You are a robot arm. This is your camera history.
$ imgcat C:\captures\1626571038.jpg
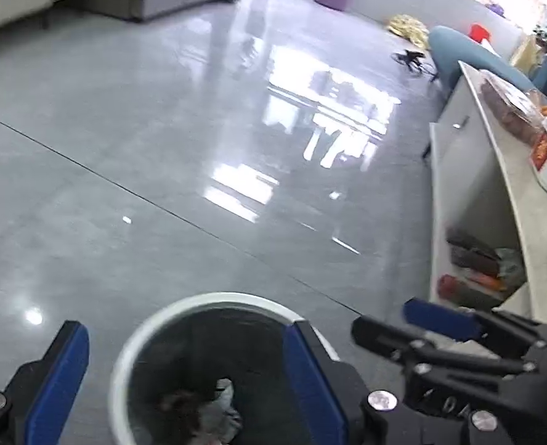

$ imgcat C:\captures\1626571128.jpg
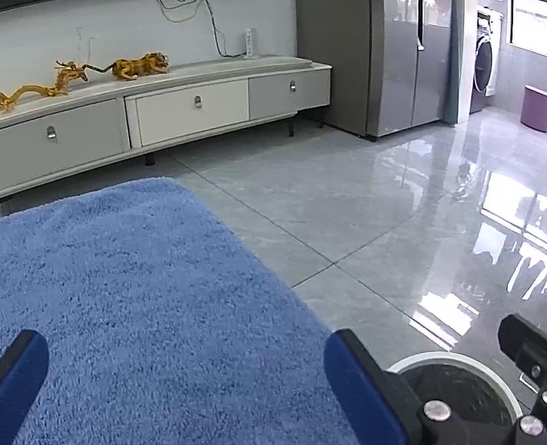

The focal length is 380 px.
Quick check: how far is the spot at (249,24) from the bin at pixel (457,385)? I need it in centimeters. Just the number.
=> 193.1
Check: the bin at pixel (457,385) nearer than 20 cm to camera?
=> No
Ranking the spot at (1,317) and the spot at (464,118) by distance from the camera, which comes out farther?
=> spot at (464,118)
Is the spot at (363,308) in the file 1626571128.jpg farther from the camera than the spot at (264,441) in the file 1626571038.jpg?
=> Yes
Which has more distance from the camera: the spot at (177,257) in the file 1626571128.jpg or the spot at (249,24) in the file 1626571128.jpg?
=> spot at (249,24) in the file 1626571128.jpg
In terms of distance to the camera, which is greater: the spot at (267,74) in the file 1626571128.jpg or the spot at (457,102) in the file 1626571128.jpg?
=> spot at (457,102) in the file 1626571128.jpg
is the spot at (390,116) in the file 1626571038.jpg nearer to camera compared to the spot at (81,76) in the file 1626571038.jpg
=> No
